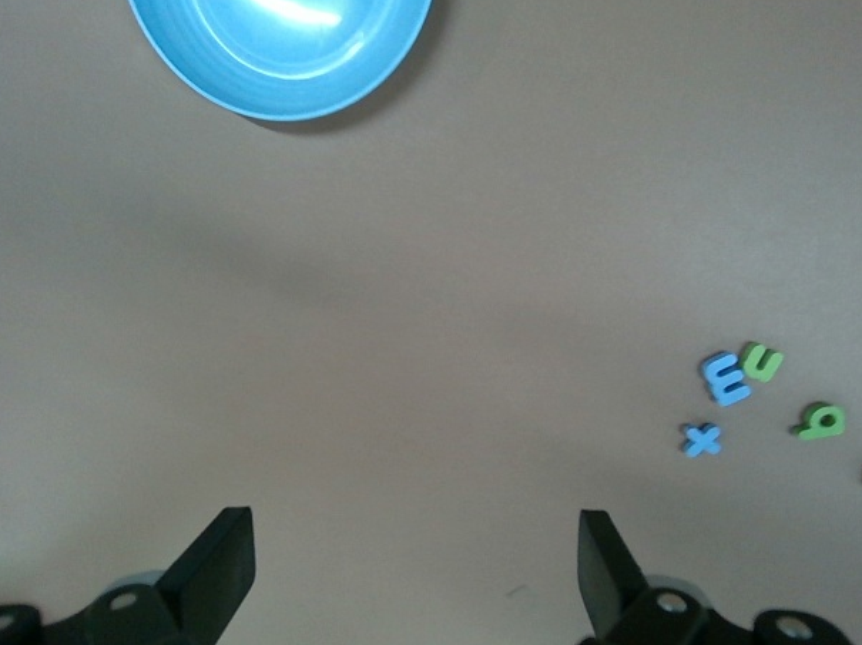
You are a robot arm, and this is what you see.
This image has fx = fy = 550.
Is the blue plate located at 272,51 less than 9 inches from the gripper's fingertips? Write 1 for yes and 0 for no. 0
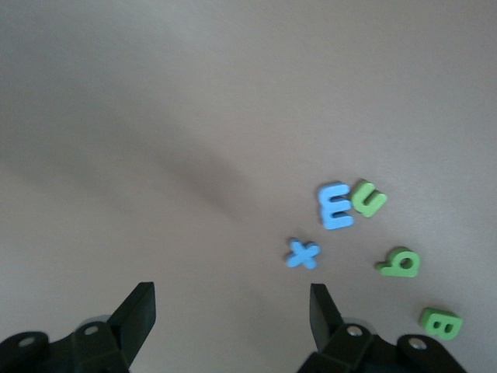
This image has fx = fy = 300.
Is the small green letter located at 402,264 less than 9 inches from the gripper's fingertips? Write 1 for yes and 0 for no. 1
